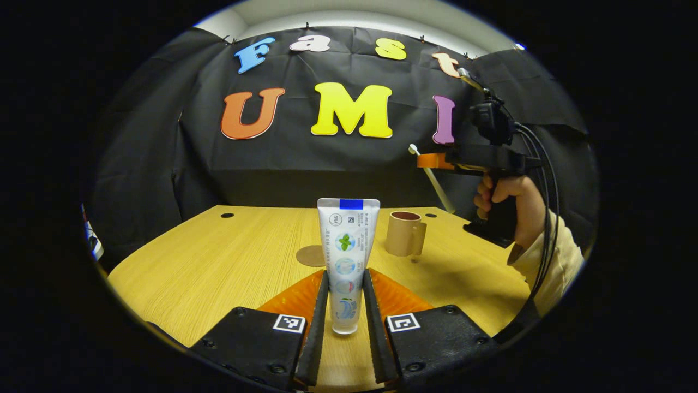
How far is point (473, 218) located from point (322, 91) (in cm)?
111.0

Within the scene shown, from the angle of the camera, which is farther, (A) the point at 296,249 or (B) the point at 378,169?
(B) the point at 378,169

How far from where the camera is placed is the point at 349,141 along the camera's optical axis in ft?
2.220

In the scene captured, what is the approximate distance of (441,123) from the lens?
686 mm

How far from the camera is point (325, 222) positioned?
120mm

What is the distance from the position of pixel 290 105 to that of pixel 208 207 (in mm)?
629

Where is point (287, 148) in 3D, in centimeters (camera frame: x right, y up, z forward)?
(-23.3, 23.2, 64.0)

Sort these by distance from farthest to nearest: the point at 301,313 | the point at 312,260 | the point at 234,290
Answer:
the point at 312,260, the point at 234,290, the point at 301,313

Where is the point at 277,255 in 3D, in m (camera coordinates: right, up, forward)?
(-0.144, -0.131, 0.331)

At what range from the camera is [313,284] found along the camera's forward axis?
0.114 metres

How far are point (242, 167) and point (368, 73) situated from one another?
74.3 centimetres

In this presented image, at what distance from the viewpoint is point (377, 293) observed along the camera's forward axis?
0.327 feet

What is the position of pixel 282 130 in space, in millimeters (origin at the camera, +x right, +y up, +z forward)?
(-260, 322, 623)

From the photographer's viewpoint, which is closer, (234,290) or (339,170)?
(234,290)

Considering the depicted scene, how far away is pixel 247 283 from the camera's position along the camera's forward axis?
22.6 cm

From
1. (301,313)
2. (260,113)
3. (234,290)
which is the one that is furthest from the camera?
(260,113)

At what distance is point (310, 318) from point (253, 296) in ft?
0.655

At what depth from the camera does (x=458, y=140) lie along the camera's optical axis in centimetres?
71.6

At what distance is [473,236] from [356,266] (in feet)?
1.681

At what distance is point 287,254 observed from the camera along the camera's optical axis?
0.340 meters

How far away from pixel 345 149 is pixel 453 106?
2.192ft

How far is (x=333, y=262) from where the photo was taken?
4.83 inches

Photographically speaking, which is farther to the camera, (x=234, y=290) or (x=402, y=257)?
(x=402, y=257)
